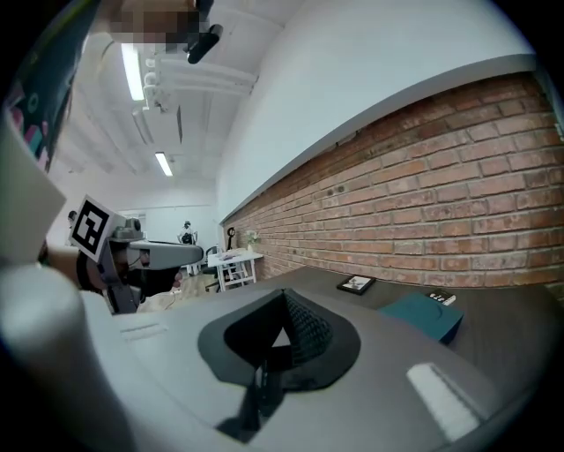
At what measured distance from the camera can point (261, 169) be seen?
108.0 cm

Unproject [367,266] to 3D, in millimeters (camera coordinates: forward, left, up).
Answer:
(537, -379, -192)

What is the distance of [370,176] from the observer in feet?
1.612

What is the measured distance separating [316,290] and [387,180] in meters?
0.536

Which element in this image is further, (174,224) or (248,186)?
(174,224)

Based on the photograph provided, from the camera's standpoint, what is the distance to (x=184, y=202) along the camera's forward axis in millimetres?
3502

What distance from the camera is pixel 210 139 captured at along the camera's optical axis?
2.423 metres

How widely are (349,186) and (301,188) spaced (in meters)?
0.347

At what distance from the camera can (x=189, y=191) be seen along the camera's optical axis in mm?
3613

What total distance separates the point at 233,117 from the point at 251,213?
74.36 inches

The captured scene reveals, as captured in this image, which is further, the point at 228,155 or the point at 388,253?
the point at 228,155

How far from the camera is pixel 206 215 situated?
3831 millimetres

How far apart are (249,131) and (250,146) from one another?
220mm

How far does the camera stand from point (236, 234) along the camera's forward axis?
2.517m

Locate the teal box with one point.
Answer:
(424,315)

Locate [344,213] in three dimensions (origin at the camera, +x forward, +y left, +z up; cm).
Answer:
(62.6, -29.7, 5.5)

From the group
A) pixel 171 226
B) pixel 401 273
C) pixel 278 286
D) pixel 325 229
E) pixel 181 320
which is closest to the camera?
pixel 181 320

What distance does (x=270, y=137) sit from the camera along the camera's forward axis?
90.1 centimetres
